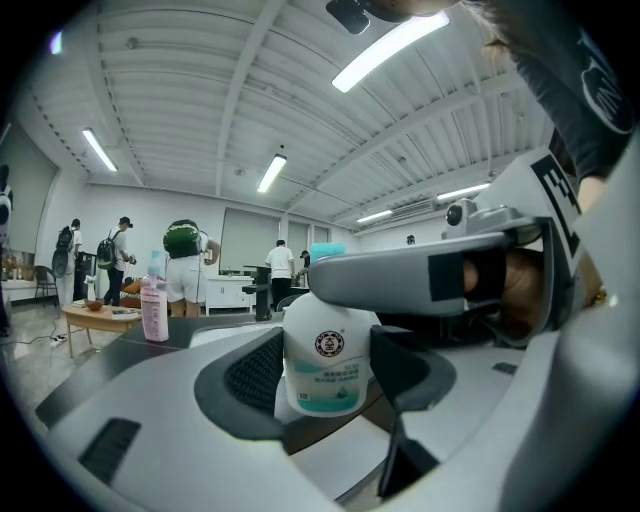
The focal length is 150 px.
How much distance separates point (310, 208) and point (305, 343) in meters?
4.59

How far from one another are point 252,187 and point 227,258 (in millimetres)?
1832

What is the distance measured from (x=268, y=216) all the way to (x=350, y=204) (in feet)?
7.66

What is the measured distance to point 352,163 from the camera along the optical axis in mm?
2284

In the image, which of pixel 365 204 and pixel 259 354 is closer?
pixel 259 354

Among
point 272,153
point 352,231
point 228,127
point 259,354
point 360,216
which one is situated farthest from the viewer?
point 352,231

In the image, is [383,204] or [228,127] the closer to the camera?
[228,127]

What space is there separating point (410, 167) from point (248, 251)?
4.18 metres

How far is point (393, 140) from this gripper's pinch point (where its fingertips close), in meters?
2.51

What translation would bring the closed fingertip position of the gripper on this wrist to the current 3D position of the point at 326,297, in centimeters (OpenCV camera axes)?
(-0.6, -3.1, -3.2)

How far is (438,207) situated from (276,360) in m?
5.10

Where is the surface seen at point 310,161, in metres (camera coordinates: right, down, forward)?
(-0.215, -1.712, 2.484)

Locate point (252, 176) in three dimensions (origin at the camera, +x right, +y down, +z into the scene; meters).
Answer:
(-1.466, -1.662, 2.798)

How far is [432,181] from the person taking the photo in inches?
103.43

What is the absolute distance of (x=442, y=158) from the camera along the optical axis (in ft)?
6.63

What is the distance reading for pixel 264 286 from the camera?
480 millimetres

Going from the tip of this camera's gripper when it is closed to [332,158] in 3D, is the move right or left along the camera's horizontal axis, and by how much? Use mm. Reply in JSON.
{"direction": "right", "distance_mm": 171}

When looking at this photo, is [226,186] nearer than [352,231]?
Yes

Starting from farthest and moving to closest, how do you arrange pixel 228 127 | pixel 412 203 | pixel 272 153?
pixel 412 203
pixel 272 153
pixel 228 127

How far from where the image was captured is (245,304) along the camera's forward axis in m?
3.04

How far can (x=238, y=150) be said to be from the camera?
2.03 metres

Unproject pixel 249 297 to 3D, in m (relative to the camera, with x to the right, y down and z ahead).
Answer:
(-1.623, 0.940, 3.114)

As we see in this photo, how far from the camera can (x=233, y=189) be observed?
125.83 inches

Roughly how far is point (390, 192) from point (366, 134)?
195.6cm

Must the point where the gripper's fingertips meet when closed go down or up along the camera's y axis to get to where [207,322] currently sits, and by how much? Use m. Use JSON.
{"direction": "down", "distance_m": 0.164}

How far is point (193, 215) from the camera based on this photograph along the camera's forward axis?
285.0cm

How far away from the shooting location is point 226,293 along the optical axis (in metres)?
2.81
